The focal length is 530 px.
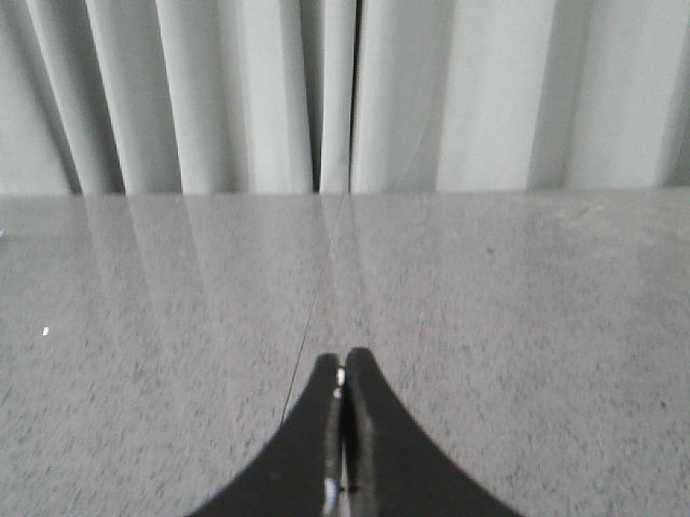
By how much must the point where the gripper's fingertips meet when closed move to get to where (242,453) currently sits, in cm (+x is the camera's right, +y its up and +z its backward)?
(-6.1, -8.9, -19.3)

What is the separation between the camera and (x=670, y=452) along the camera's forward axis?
11.62 inches

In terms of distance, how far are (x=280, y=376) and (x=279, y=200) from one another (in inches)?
14.70

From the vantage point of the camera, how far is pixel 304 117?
0.696 m

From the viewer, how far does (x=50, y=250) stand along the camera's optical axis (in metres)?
0.597

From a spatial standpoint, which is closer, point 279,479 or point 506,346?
point 279,479

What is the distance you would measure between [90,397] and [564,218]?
0.511 m

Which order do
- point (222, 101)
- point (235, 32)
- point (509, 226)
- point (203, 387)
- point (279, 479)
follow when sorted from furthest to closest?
point (222, 101) > point (235, 32) > point (509, 226) > point (203, 387) > point (279, 479)

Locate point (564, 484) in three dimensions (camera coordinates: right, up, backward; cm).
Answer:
(11.7, -12.5, -28.0)

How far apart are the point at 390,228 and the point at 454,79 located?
21.9 centimetres

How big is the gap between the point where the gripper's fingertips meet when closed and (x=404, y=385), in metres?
0.253

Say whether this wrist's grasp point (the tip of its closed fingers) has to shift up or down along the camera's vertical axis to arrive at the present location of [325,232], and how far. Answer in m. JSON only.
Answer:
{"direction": "up", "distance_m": 0.048}

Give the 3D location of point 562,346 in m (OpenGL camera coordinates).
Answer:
(0.161, -0.073, -0.390)

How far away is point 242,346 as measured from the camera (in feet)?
1.340

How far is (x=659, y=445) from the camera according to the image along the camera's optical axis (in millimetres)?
300

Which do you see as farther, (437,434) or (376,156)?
(376,156)

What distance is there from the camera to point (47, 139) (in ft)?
2.454

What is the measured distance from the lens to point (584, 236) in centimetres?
56.2

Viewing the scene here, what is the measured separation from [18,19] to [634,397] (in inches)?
31.35

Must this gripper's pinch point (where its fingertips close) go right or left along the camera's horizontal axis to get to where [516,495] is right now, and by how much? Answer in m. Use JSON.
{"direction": "right", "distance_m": 0.087}

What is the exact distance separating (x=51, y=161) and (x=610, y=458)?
0.762 meters

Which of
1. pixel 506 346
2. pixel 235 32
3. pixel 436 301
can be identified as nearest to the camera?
pixel 506 346

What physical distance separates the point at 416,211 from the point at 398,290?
199 mm

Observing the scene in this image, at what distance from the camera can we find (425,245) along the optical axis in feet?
1.845

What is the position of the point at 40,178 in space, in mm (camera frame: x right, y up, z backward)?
(-432, 97, -768)

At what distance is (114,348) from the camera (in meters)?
0.415

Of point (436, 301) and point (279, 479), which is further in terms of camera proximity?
point (436, 301)
